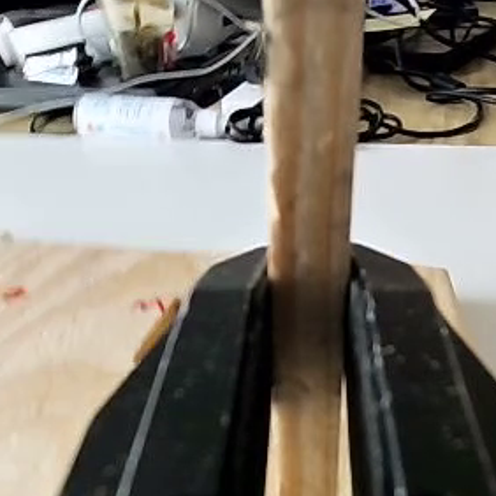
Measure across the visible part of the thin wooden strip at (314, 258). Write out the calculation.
Actual span ≈ 1.3 cm
Opposite edges: (266, 257), (351, 260)
Span in the image = √((351 − 266)² + (260 − 257)²) = 85 px
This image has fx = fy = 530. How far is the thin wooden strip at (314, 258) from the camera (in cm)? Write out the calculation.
Distance = focal length × actual span / span in the image = 530 × 1.3 / 85 = 8.1 cm
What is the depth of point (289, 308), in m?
0.084
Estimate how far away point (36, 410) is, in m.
0.161
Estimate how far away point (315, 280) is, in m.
0.082
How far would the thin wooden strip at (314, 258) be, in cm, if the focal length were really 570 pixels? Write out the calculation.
Distance = focal length × actual span / span in the image = 570 × 1.3 / 85 = 8.7 cm
